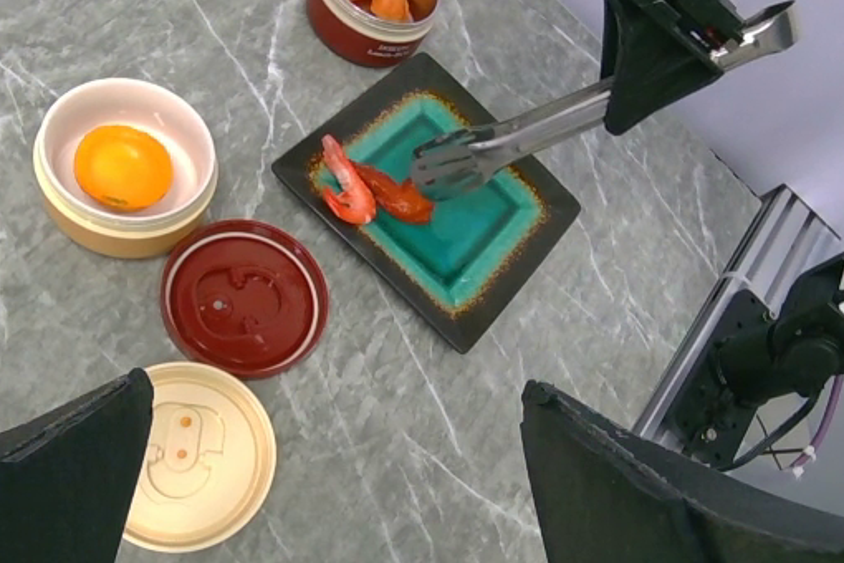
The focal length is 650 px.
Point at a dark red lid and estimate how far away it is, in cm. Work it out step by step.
Pixel: (244, 295)
Edges: (166, 267), (324, 327)
Size in pixels = sqrt((324 - 166)^2 + (327 - 267)^2) = 169 px
Real size ≈ 11.9 cm
Depth = focal length * real size / size in pixels = 650 * 11.9 / 169 = 45.8 cm
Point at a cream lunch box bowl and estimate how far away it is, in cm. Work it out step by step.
Pixel: (57, 196)
Edges: (33, 168), (217, 168)
Size in pixels = 217 - 33 = 184 px
Real size ≈ 11.3 cm
Depth = focal length * real size / size in pixels = 650 * 11.3 / 184 = 39.9 cm
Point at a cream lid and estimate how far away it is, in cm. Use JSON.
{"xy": [197, 456], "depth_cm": 41.5}
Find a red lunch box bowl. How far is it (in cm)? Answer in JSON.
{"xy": [330, 22], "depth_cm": 55.8}
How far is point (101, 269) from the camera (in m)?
0.442
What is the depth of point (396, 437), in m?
0.473
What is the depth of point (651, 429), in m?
0.556
